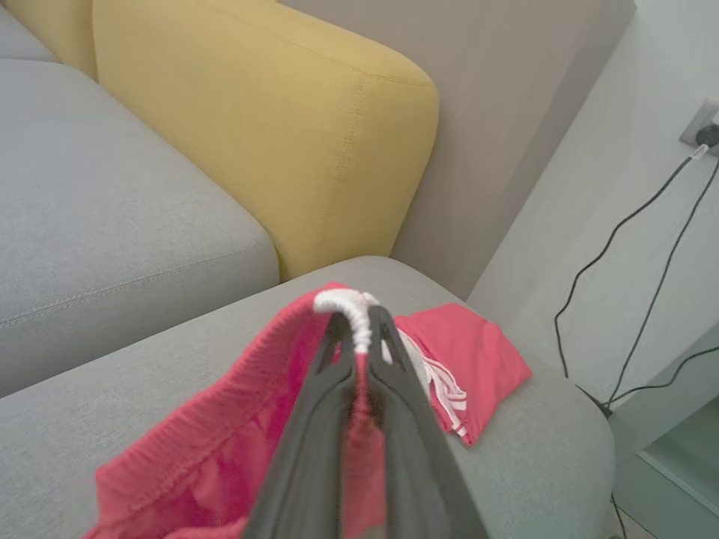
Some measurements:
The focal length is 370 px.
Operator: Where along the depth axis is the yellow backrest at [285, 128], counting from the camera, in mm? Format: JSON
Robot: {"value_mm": 696}
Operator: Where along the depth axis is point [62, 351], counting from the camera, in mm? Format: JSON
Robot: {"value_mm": 480}
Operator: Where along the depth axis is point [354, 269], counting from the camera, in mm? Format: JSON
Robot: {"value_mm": 678}
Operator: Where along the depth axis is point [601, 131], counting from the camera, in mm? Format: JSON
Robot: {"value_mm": 804}
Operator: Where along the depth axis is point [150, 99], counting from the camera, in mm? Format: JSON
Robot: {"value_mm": 1016}
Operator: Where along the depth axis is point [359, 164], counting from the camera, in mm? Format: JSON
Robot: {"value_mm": 672}
